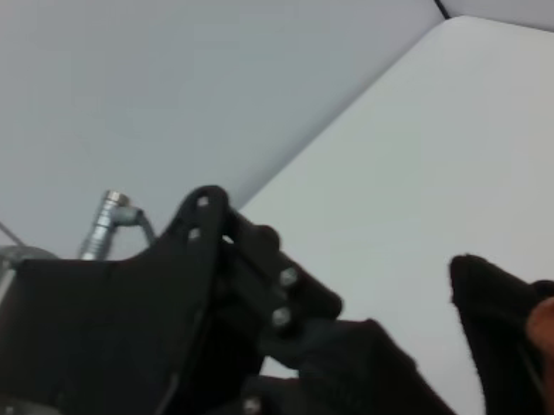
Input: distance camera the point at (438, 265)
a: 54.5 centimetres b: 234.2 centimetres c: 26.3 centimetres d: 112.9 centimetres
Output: a
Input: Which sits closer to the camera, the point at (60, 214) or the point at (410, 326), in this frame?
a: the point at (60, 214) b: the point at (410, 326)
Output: b
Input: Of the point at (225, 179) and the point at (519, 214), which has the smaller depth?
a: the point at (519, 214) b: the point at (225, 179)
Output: a
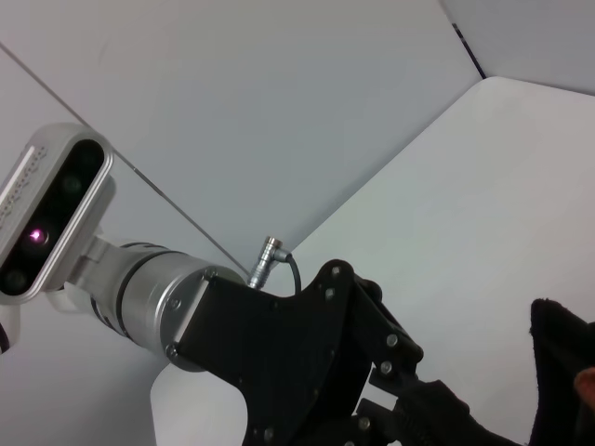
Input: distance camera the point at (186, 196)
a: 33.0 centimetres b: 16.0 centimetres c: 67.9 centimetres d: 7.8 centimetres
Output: c
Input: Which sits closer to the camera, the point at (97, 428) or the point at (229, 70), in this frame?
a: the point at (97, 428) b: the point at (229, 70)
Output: b
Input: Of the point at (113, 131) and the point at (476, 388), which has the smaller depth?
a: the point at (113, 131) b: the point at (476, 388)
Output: b
